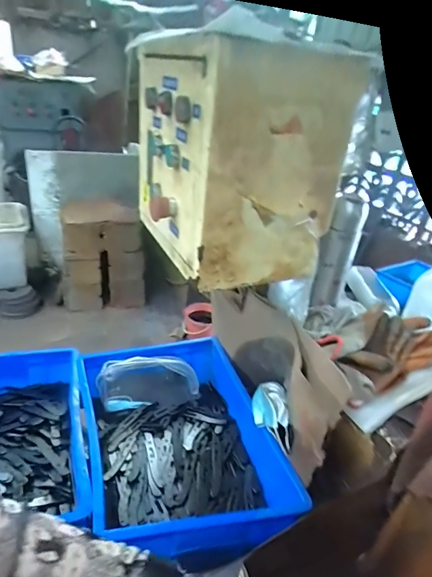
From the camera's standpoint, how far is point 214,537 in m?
0.514

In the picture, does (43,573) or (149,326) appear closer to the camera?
(43,573)

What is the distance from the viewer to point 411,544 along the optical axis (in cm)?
45.9

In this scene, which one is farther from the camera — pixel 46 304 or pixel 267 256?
pixel 46 304

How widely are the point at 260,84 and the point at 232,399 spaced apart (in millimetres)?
587

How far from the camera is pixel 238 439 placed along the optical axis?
0.717 metres

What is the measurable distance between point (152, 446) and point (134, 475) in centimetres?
6.9

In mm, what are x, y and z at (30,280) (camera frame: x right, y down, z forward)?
(-1017, -43, 2114)

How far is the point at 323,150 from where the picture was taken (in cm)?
49.1

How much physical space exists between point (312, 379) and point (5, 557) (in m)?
0.396

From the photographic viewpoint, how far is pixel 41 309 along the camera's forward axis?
7.266 ft

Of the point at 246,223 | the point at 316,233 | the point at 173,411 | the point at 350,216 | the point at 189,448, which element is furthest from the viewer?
the point at 173,411

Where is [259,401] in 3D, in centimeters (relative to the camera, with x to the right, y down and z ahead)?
(7.7, 19.9, 67.6)

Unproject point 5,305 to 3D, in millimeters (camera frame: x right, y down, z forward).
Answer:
(-1131, 89, 2062)

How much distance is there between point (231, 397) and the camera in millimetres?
796

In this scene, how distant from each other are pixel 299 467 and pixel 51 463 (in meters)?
0.412

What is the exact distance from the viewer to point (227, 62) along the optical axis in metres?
0.386

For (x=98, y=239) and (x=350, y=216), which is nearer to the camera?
(x=350, y=216)

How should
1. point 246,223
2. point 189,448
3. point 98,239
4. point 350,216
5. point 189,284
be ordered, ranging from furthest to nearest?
point 189,284
point 98,239
point 189,448
point 350,216
point 246,223

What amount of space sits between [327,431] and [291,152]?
1.188 feet

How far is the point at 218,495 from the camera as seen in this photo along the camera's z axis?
632mm

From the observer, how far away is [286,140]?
0.463 m

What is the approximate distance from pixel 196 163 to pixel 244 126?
77 mm
